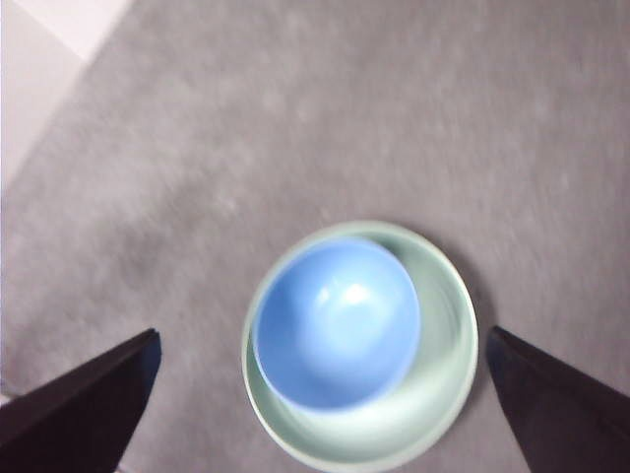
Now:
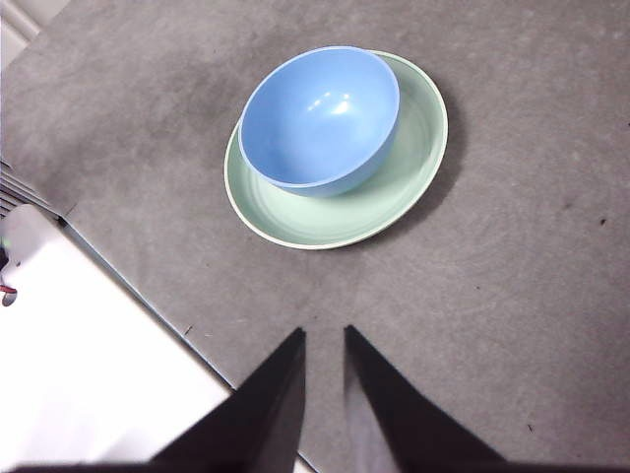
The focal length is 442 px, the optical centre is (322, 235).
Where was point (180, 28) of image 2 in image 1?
[104, 195]
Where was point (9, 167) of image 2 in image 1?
out of view
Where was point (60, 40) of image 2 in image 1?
[1, 228]
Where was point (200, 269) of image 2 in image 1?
[157, 422]
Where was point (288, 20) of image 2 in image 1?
[193, 170]
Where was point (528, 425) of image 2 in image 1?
out of view
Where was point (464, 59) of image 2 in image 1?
[339, 177]
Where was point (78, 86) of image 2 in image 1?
[23, 268]
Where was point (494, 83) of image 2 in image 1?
[366, 192]
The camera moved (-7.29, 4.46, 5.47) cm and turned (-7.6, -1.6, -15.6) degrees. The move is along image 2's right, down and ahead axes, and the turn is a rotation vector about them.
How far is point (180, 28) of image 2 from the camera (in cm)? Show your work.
Match in image 1: (104, 195)
Lens distortion: small
With the camera's turn undone = (104, 195) rotated by (7.6, 1.6, 15.6) degrees = (140, 79)
Parallax in y = 79 - 28 = 51 px
Pixels from centre = 79 - 235 = -156 px
Depth = (focal length * move down - pixels from centre * move ahead) / parallax = (442 * 4.46 - (-156) * 5.47) / 51 = (1971.32 - (-853.32)) / 51 = 2824.64 / 51 = 55.4 cm
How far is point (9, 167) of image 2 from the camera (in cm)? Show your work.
Match in image 1: out of view, so can't triangulate
Depth by eye: about 54.6 cm
